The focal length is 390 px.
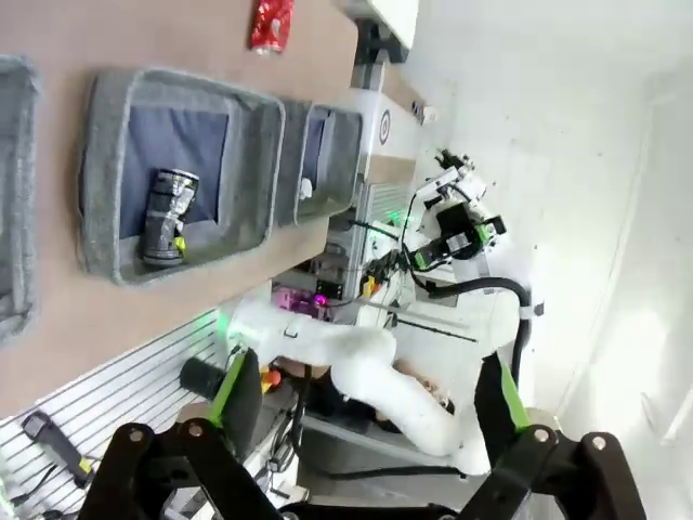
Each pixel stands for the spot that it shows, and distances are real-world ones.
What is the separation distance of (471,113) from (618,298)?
2064mm

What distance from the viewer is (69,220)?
33.0 centimetres

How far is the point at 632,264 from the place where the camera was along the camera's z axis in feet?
8.688

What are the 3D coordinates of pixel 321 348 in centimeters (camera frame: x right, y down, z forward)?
(-6.9, 18.9, 88.8)

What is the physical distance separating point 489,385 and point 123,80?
0.358 metres

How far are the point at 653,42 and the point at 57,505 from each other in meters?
4.304

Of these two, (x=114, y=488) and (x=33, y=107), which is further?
(x=33, y=107)

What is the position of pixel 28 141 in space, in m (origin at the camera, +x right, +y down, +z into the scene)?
(-0.237, -0.092, 0.207)

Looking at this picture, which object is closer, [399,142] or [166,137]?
[166,137]

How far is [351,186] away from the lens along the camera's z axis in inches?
34.88

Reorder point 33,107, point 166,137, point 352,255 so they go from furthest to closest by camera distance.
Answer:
1. point 352,255
2. point 166,137
3. point 33,107

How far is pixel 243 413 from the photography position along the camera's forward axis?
117 millimetres

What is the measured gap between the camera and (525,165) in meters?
3.106

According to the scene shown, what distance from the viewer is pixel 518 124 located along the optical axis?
3.055 meters

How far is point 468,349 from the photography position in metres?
3.555

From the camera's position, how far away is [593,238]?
300.1cm

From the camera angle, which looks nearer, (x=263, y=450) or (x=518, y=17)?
(x=263, y=450)

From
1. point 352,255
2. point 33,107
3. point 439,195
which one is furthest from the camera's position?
point 352,255

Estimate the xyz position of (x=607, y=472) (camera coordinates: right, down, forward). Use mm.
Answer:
(65, 52, 74)

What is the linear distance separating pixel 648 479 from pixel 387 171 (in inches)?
94.95

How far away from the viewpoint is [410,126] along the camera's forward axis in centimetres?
242.0

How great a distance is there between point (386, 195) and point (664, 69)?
283.0 centimetres

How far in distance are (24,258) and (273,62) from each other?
51.5cm
